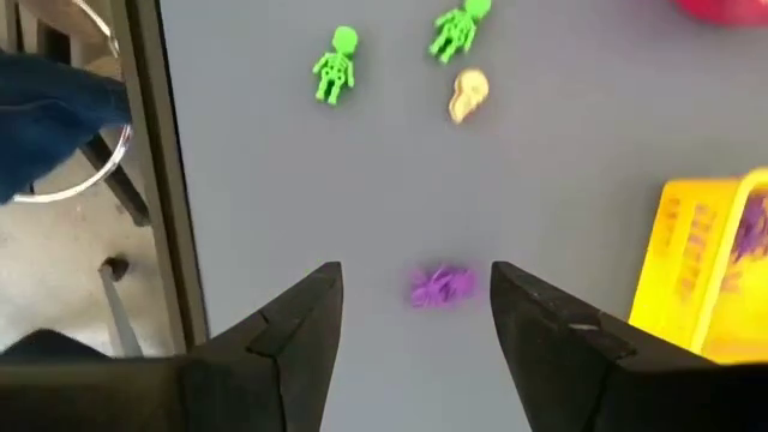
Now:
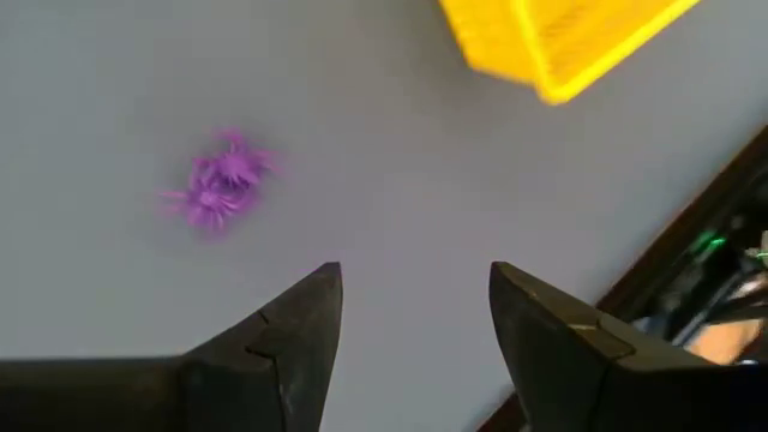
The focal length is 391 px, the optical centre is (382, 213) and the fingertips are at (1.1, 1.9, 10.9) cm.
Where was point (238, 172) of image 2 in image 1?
[456, 286]
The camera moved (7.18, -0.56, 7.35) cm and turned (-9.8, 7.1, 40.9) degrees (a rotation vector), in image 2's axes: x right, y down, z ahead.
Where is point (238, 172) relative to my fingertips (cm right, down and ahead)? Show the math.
Match in image 1: (456, 286)
Lens distortion: small
Without the rotation = (456, 286) rotated by (9.8, -7.1, -40.9) degrees = (416, 175)
Parallax in x = 416 - 238 = 178 px
Pixels from centre = 416 - 382 = 34 px
Depth = (focal length * move right - pixels from centre * move ahead) / parallax = (391 * 7.18 - 34 * 7.35) / 178 = (2807.38 - 249.9) / 178 = 2557.48 / 178 = 14.4 cm
Right of the camera = (x - centre x) * depth / focal length = (238 - 382) * 14.4 / 391 = -5.3 cm
Down from the camera = (y - centre y) * depth / focal length = (172 - 213) * 14.4 / 391 = -1.5 cm
From the fingertips = (right, down, depth) - fingertips = (-5.3, -1.5, 14.4) - (1.1, 1.9, 10.9) = (-6.4, -3.4, 3.5) cm
Would the fingertips close on that exact spot? no
